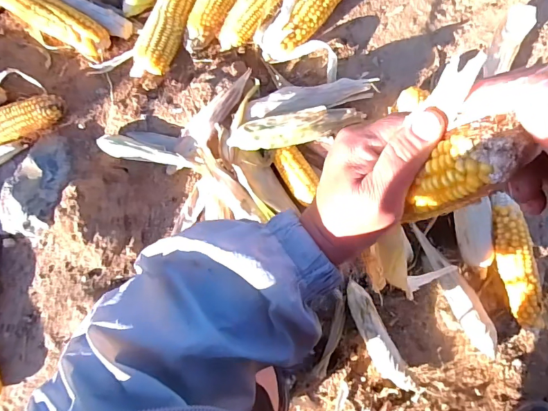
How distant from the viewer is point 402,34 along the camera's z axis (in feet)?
1.852

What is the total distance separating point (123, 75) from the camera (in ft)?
2.004

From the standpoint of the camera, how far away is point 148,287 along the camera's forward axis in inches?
10.22

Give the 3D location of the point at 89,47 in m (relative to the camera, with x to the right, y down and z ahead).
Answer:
(-0.269, -0.233, 0.591)

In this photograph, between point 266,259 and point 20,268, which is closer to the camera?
point 266,259

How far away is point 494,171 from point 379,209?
0.061m

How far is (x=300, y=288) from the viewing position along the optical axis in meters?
0.246

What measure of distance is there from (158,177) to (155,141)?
52 millimetres

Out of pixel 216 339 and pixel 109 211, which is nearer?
pixel 216 339

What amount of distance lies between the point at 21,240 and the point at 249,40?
1.403 ft

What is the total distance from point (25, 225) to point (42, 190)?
51 mm

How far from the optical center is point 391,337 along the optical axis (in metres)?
0.562

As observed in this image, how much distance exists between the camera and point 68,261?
1.878 ft

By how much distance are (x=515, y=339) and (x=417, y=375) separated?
0.150 meters

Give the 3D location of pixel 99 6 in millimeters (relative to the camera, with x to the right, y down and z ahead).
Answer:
(-261, -299, 601)

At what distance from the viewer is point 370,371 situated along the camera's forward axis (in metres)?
0.567

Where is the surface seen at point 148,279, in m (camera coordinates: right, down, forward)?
(-0.080, 0.047, 0.263)

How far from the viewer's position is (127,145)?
1.850 ft

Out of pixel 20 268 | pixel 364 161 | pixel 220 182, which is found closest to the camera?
pixel 364 161

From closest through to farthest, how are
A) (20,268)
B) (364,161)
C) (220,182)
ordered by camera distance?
1. (364,161)
2. (220,182)
3. (20,268)

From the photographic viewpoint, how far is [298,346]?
27.6cm

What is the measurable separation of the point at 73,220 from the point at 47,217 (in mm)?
53

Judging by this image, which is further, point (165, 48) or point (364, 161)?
point (165, 48)
